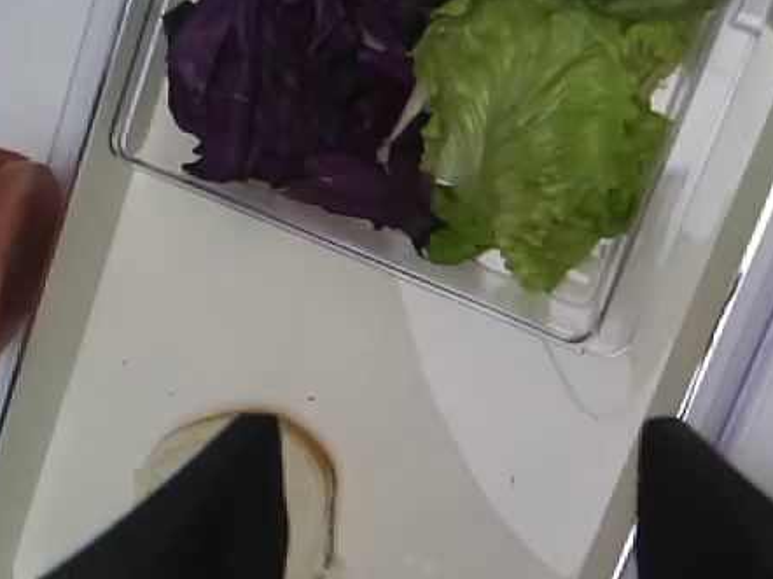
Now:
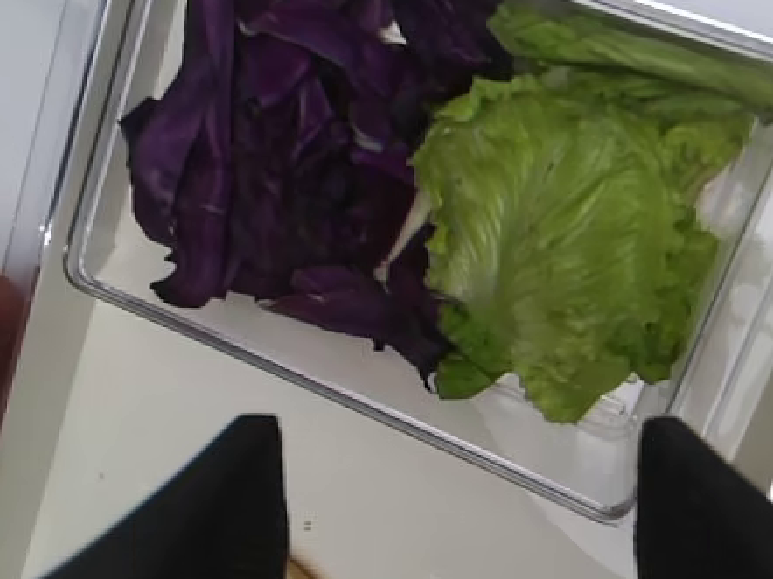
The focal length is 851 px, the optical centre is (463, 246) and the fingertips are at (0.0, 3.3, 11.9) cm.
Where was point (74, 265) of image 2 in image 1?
[118, 139]
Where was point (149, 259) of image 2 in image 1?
[179, 148]
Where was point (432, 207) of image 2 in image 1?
[428, 96]
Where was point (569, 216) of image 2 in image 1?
[543, 97]
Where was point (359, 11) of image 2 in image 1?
out of view
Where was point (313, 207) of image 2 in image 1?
[325, 98]
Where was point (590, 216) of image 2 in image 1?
[561, 95]
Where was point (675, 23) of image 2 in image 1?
out of view
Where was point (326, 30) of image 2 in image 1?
out of view
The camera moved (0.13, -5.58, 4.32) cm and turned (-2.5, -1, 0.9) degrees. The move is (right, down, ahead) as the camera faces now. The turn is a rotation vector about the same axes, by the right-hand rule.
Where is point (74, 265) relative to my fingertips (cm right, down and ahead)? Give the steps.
In image 1: (118, 139)
Lens distortion: small
With the camera's turn undone = (118, 139) rotated by (2.5, 1, -0.9) degrees = (131, 107)
Disparity in y = 107 - 265 = -158 px
Pixels from centre = 107 - 246 = -139 px
Depth = (focal length · move down - pixels from centre · move ahead) / disparity = (851 · (-5.58) - (-139) · 4.32) / (-158) = (-4748.58 - (-600.48)) / (-158) = -4148.1 / (-158) = 26.3 cm
Right of the camera = (x - centre x) · depth / focal length = (74 - 463) · 26.3 / 851 = -12.0 cm
Down from the camera = (y - centre y) · depth / focal length = (265 - 246) · 26.3 / 851 = 0.6 cm
From the fingertips = (right, down, depth) - fingertips = (-12.0, 0.6, 26.3) - (0.0, 3.3, 11.9) = (-12.0, -2.7, 14.4) cm
Would the fingertips close on that exact spot? no
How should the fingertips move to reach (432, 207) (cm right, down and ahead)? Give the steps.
In image 1: (428, 96)
Lens distortion: small
With the camera's turn undone = (428, 96) rotated by (2.5, 1, -0.9) degrees = (440, 58)
Disparity in y = 58 - 207 = -149 px
Pixels from centre = 58 - 246 = -188 px
Depth = (focal length · move down - pixels from centre · move ahead) / disparity = (851 · (-5.58) - (-188) · 4.32) / (-149) = (-4748.58 - (-812.16)) / (-149) = -3936.42 / (-149) = 26.4 cm
Right of the camera = (x - centre x) · depth / focal length = (432 - 463) · 26.4 / 851 = -1.0 cm
Down from the camera = (y - centre y) · depth / focal length = (207 - 246) · 26.4 / 851 = -1.2 cm
From the fingertips = (right, down, depth) - fingertips = (-1.0, -1.2, 26.4) - (0.0, 3.3, 11.9) = (-1.0, -4.5, 14.5) cm
Would the fingertips close on that exact spot? no
